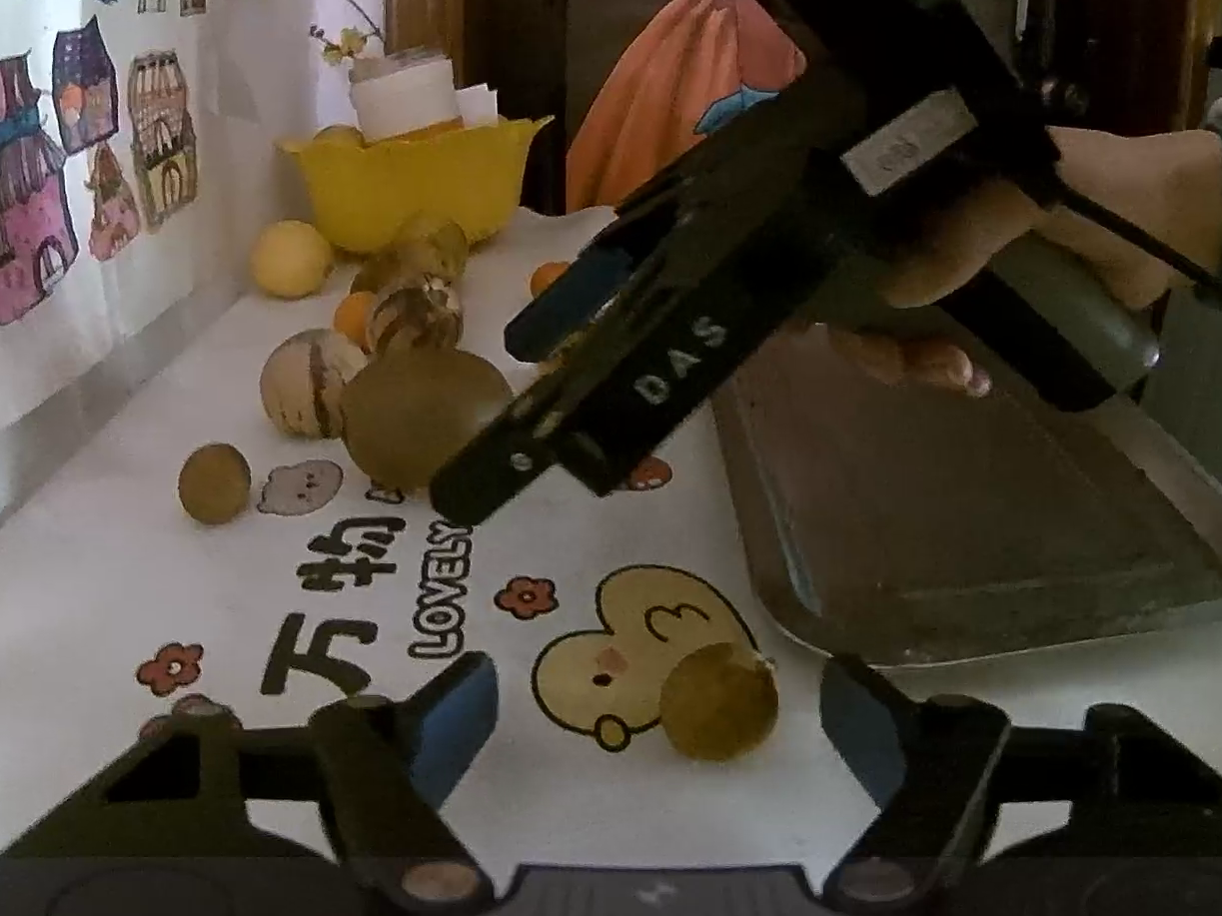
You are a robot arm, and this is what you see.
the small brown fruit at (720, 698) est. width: 26mm.
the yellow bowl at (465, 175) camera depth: 489mm.
